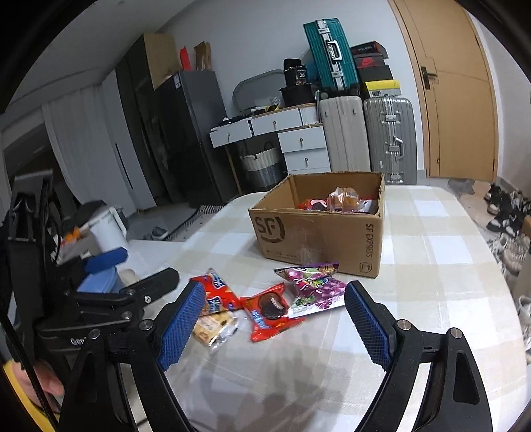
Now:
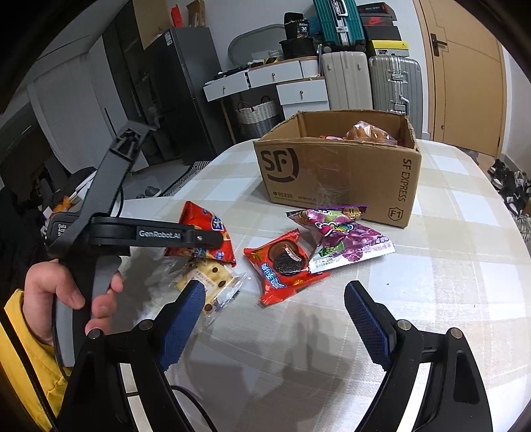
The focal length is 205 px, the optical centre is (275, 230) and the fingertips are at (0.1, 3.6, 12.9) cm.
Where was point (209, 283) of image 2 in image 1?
[213, 322]
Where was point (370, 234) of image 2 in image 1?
[339, 287]
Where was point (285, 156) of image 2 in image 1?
[273, 222]
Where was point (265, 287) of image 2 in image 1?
[255, 327]
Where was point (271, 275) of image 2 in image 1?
[259, 319]
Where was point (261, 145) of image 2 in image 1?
[254, 212]
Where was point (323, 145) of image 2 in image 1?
[301, 215]
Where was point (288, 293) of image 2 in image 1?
[272, 333]
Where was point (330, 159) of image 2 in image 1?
[308, 226]
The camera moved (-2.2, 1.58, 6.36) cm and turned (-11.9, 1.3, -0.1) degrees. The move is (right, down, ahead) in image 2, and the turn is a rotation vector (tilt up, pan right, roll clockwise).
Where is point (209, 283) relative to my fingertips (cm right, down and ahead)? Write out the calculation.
In image 1: (213, 322)
Lens distortion: too large to triangulate
Estimated depth ≈ 20.7 cm
Right of the camera ≈ -7.1 cm
Down from the camera ≈ 5.7 cm
From the fingertips = (right, down, depth) − fingertips = (-7.1, 5.7, 20.7) − (0.1, 3.6, 12.9) = (-7.2, 2.1, 7.8) cm
If I closed now, would that point be between the fingertips? no
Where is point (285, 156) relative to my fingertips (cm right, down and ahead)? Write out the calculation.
In image 1: (273, 222)
Lens distortion: too large to triangulate
Estimated depth ≈ 24.3 cm
Right of the camera ≈ 1.3 cm
Down from the camera ≈ -9.2 cm
From the fingertips = (right, down, depth) − fingertips = (1.3, -9.2, 24.3) − (0.1, 3.6, 12.9) = (1.2, -12.8, 11.4) cm
If I closed now, would that point be between the fingertips? no
